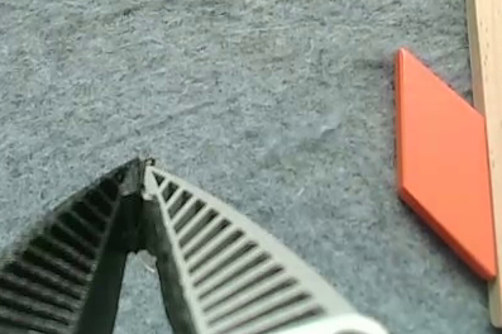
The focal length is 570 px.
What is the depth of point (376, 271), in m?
0.171
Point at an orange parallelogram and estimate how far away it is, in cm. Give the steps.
Location: (445, 162)
Edge pixels: (395, 168), (487, 160)
Size in pixels = sqrt((487 - 395)**2 + (168 - 160)**2) = 92 px
Actual size ~ 2.7 cm
Distance = focal length * actual size / size in pixels = 570 * 2.7 / 92 = 16.7 cm
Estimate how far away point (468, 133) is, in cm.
17.5
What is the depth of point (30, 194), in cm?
19.1
